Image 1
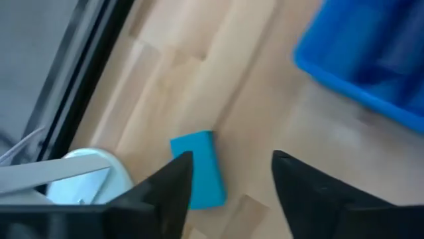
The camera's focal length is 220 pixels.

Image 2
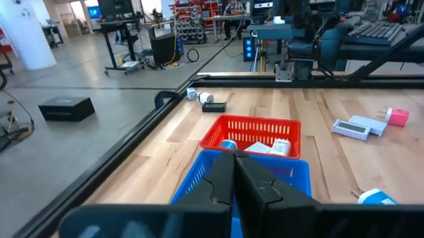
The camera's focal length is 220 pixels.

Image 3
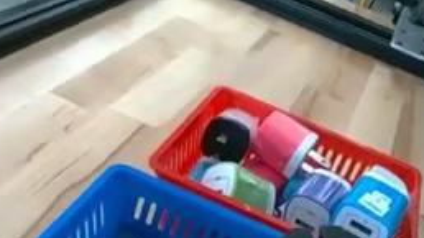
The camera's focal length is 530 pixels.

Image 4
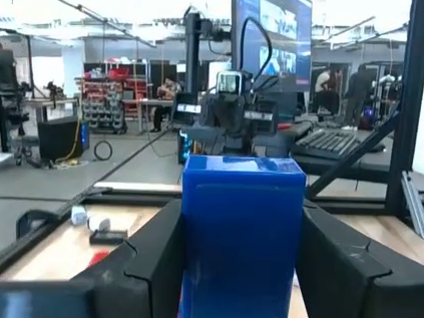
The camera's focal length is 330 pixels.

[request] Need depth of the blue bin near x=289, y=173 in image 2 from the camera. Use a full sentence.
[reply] Along the camera's viewing axis, the blue bin near x=289, y=173 in image 2 is 29.7 centimetres out.
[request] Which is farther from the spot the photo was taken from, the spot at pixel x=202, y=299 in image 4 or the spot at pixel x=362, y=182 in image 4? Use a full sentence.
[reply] Comparing the spot at pixel x=362, y=182 in image 4 and the spot at pixel x=202, y=299 in image 4, the more distant object is the spot at pixel x=362, y=182 in image 4.
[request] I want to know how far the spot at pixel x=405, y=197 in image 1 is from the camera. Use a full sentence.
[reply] The spot at pixel x=405, y=197 in image 1 has a depth from the camera of 15.2 centimetres.
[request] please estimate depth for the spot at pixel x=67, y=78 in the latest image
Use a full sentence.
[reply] From where the picture was taken, the spot at pixel x=67, y=78 in the latest image is about 477.4 centimetres away.
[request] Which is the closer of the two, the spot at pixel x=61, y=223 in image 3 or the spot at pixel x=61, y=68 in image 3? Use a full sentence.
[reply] Looking at the spot at pixel x=61, y=223 in image 3 and the spot at pixel x=61, y=68 in image 3, what sits nearer the lens is the spot at pixel x=61, y=223 in image 3.
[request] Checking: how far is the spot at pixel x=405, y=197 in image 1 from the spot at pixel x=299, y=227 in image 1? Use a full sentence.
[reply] The straight-line distance between the spot at pixel x=405, y=197 in image 1 and the spot at pixel x=299, y=227 in image 1 is 12.9 centimetres.
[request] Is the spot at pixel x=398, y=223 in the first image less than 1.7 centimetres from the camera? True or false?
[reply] False
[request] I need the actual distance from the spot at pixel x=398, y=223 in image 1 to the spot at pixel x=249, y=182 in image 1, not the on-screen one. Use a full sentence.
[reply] Going straight from the spot at pixel x=398, y=223 in image 1 to the spot at pixel x=249, y=182 in image 1 covers 14.4 centimetres.
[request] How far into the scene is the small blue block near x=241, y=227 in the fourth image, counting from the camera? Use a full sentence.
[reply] The distance between the lens and the small blue block near x=241, y=227 in the fourth image is 9.2 centimetres.
